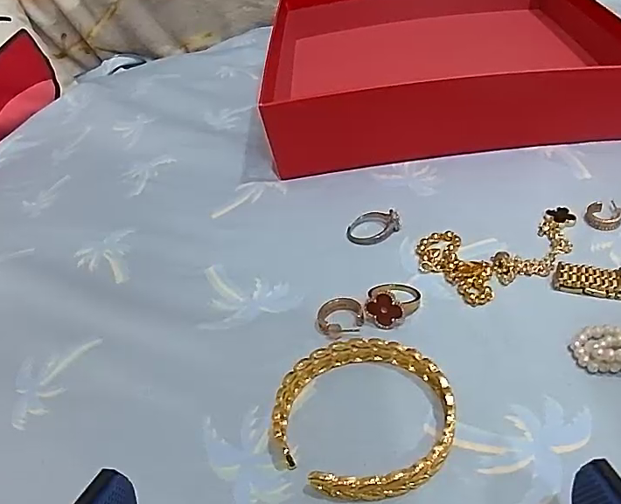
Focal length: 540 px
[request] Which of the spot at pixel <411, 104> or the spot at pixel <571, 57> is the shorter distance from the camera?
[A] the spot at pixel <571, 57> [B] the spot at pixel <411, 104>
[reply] [B] the spot at pixel <411, 104>
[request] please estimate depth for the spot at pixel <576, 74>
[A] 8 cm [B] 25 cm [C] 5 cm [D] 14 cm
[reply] [B] 25 cm
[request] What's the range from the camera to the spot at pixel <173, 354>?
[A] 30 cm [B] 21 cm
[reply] [B] 21 cm
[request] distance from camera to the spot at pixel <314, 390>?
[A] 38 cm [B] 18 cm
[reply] [B] 18 cm
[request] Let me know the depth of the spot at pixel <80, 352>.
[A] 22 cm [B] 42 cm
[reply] [A] 22 cm
